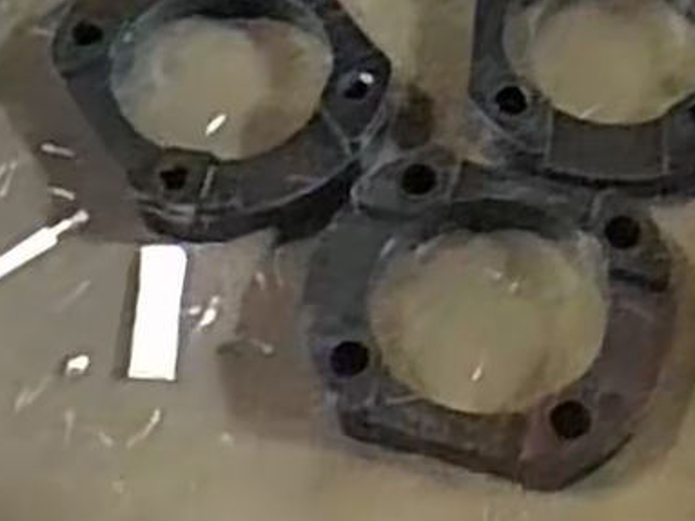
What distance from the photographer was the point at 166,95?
252 mm

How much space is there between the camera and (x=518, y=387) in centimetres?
22.1

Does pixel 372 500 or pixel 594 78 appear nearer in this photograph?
pixel 372 500

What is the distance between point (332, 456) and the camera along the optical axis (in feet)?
0.712

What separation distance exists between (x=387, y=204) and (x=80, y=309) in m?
0.052

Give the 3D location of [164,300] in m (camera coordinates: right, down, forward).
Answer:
(-0.029, 0.006, 0.232)

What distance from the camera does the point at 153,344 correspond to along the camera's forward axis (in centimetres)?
22.7

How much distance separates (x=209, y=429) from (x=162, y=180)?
0.135 feet

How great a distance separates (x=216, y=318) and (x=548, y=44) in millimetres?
79

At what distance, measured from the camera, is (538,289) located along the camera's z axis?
22.9 centimetres

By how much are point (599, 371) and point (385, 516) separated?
3.9 cm

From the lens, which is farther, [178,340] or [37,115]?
[37,115]

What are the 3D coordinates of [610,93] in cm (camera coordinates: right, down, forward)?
(4.8, -3.0, 24.7)

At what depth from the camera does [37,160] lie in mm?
248

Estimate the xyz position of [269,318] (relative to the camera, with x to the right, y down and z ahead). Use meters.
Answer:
(-0.012, 0.009, 0.229)

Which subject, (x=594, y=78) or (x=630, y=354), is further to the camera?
(x=594, y=78)

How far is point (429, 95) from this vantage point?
24.9 centimetres

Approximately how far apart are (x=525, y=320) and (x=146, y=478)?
0.064 m

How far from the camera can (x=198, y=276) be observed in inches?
9.20

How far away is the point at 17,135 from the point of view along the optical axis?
251 millimetres
